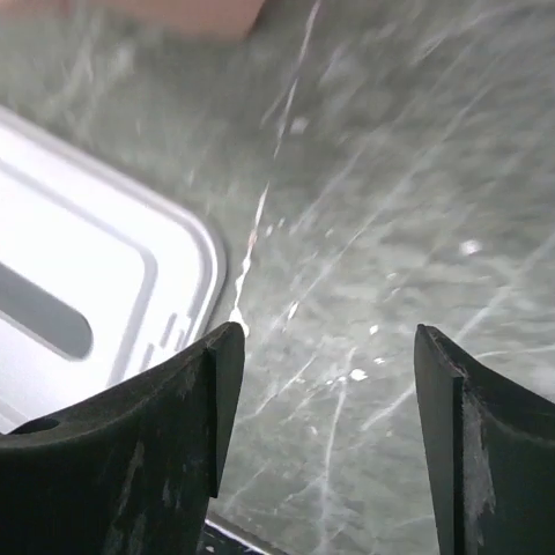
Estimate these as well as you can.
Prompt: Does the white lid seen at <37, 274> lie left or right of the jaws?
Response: Left.

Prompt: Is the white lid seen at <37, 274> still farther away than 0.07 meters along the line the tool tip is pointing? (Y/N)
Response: Y.

